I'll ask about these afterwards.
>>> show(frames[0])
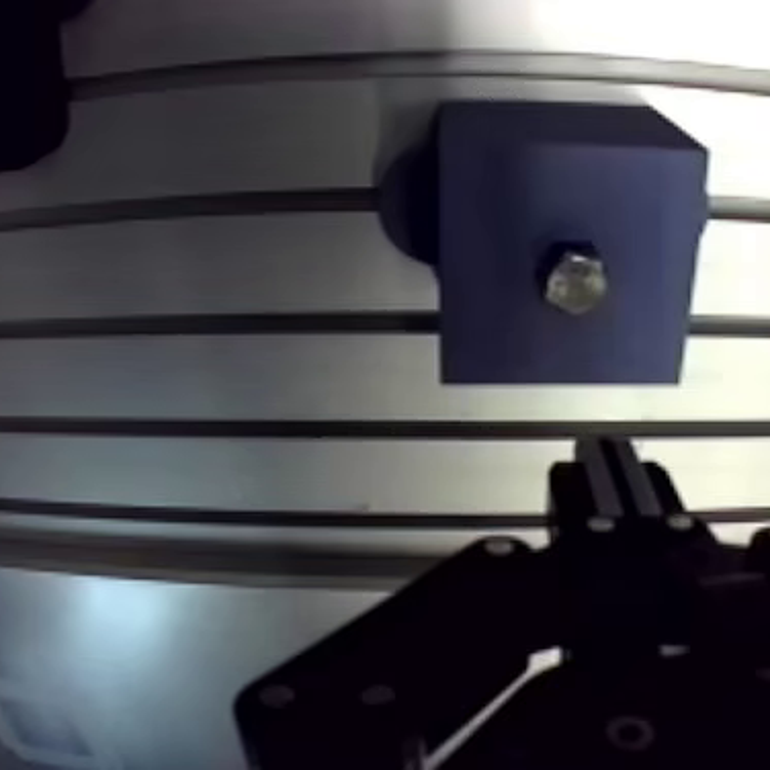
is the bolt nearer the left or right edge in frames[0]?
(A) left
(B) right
(B)
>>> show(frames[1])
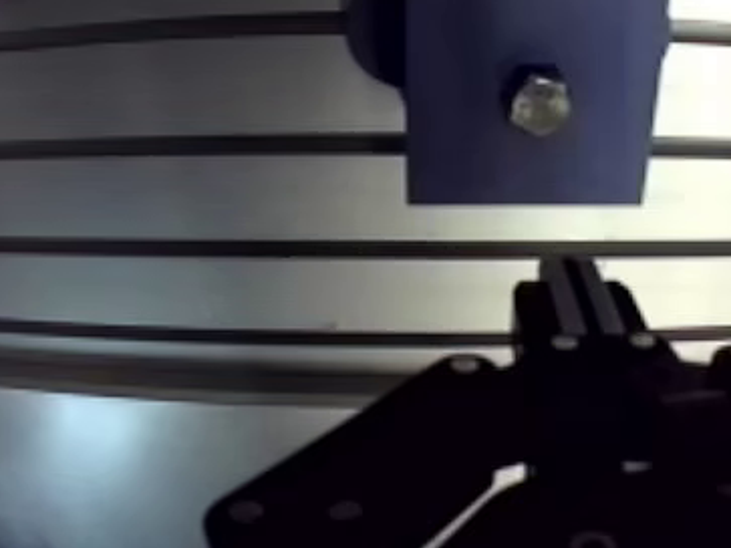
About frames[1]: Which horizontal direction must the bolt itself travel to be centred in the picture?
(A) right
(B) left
(B)
